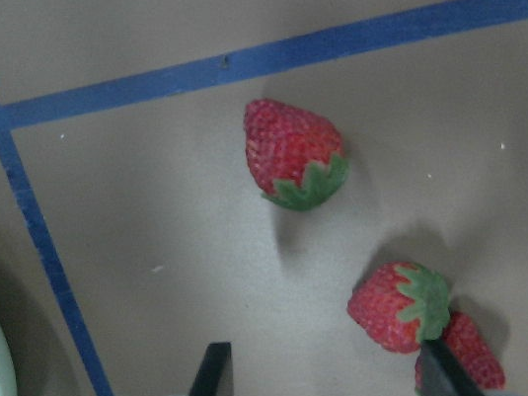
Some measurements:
Say whether the strawberry at column 296, row 163 is left of the gripper.
[A] Yes
[B] No
[A]
how far is the strawberry at column 296, row 163 off the gripper line vertically in the hand cam
[A] 0.070 m up
[B] 0.070 m down
[A]
